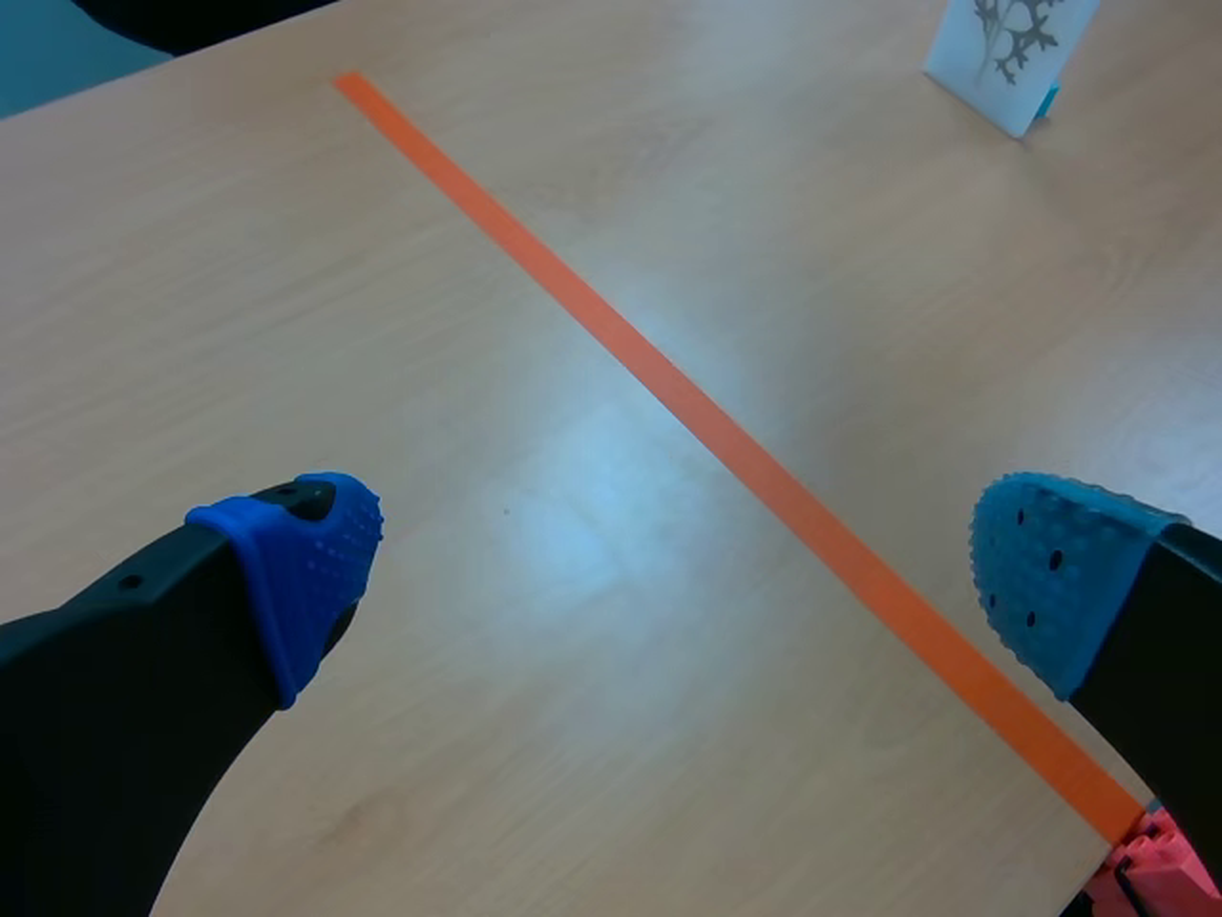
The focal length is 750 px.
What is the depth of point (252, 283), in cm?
39.1
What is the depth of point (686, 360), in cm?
36.4
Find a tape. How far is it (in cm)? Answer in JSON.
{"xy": [726, 442], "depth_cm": 34.1}
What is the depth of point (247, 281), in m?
0.392
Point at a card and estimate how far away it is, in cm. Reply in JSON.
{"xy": [1007, 54], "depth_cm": 43.7}
